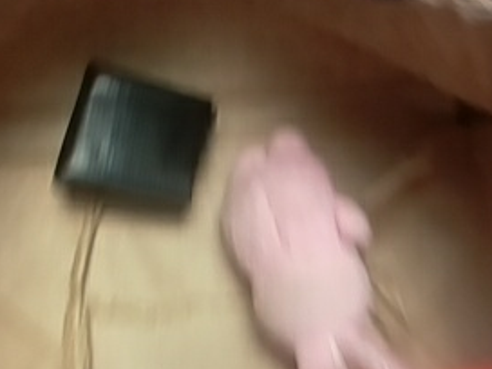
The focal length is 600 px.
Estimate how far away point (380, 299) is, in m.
0.22
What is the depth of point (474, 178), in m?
0.23
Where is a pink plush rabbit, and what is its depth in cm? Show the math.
Pixel: (297, 236)
Edges: (256, 305), (363, 260)
Size in pixels = √((363 − 256)² + (305 − 260)²) = 116 px
True size ≈ 4.0 cm
Depth = focal length × true size ÷ size in pixels = 600 × 4.0 ÷ 116 = 20.7 cm
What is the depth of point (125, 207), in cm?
22.7
